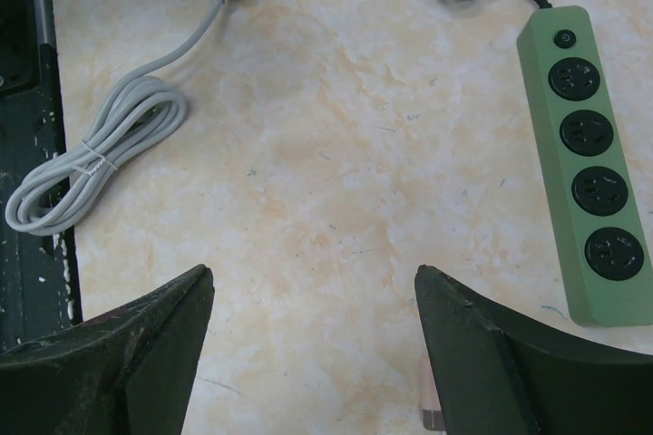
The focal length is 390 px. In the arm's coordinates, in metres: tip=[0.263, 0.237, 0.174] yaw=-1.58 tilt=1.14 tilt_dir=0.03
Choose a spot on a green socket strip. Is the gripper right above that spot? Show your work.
Green socket strip: at (611, 290)
Spot straight below the gripper: (336, 302)
Error right in the picture ≈ 0.186 m
Error up in the picture ≈ 0.004 m
Picture right, in the arm's axes = (cos(yaw), sin(yaw)) = (cos(-1.58), sin(-1.58)) = (-0.009, -1.000)
Picture up, in the arm's axes = (-sin(yaw), cos(yaw)) = (1.000, -0.009)
Move = error right × picture right + error up × picture up = 0.186 × (-0.009, -1.000) + 0.004 × (1.000, -0.009) = (0.002, -0.186) m
New position = tip + move = (0.263, 0.237) + (0.002, -0.186) = (0.265, 0.051) m
Length of the move = √(0.002² + (-0.186)²) = 0.186 m
Lined up (within 0.02 m)? 0.186 ≥ 0.02, so no
